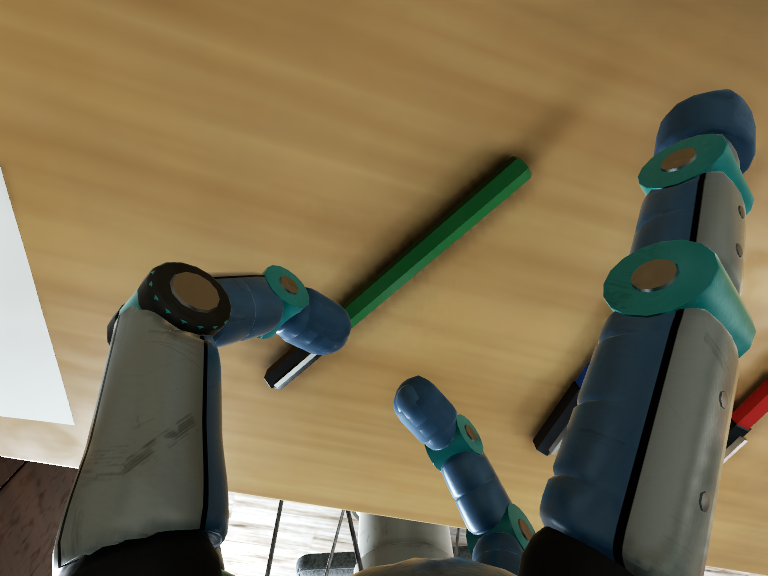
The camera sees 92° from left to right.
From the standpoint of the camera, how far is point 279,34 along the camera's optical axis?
4.50 inches

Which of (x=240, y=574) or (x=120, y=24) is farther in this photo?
(x=240, y=574)

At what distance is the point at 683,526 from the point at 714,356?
0.02m

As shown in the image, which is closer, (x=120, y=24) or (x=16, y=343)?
(x=120, y=24)

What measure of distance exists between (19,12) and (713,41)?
212 millimetres

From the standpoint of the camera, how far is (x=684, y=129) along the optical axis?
7.1 centimetres

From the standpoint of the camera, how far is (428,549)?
0.49 m

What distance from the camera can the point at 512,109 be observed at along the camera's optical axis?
0.12 metres

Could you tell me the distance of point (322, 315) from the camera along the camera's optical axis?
0.10m

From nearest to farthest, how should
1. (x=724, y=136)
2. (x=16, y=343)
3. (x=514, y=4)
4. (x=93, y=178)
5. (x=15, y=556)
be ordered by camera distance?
1. (x=724, y=136)
2. (x=514, y=4)
3. (x=93, y=178)
4. (x=16, y=343)
5. (x=15, y=556)

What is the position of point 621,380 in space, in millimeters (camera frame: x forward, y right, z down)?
(48, 30, 12)

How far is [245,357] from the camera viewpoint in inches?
6.87

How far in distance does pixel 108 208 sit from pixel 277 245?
0.06m

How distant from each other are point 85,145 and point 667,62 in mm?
196

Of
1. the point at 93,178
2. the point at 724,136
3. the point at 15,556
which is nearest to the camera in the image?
the point at 724,136

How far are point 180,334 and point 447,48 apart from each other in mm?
113

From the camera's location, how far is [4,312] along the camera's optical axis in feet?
0.53

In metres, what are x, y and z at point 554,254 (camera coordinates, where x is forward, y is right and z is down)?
(0.151, 0.069, -0.014)

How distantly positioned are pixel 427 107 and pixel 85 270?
0.488ft

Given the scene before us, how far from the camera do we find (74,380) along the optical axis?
180 millimetres

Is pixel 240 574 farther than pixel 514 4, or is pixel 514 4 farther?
pixel 240 574

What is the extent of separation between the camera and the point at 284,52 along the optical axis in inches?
4.59

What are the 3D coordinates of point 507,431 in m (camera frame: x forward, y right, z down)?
(0.201, 0.067, 0.077)
